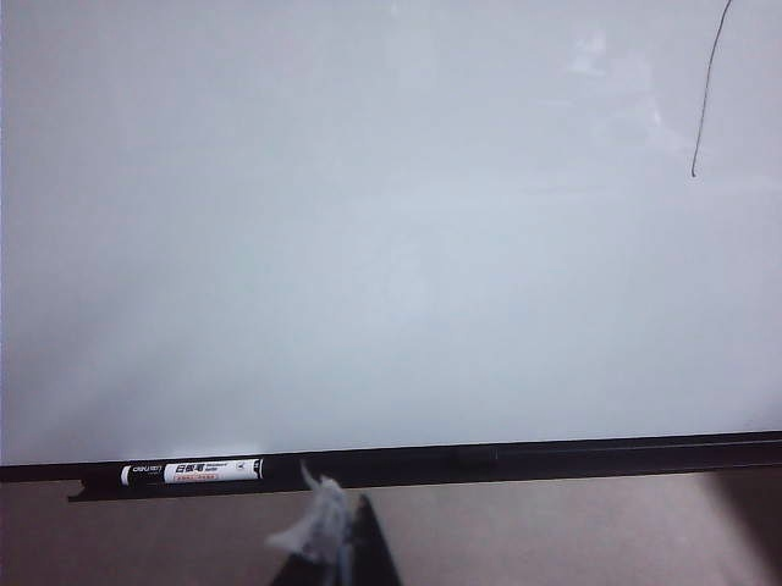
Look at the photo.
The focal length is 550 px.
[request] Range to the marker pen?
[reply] roughly 44.3 cm
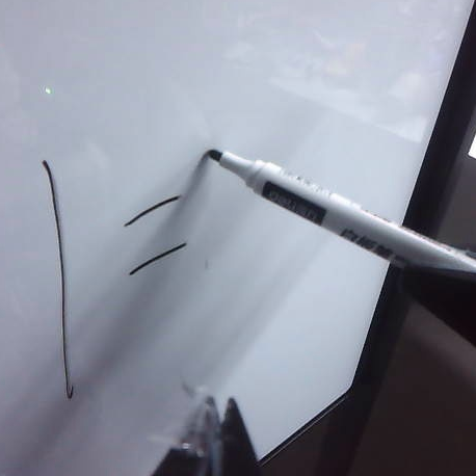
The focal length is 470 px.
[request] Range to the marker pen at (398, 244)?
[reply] roughly 18.1 cm
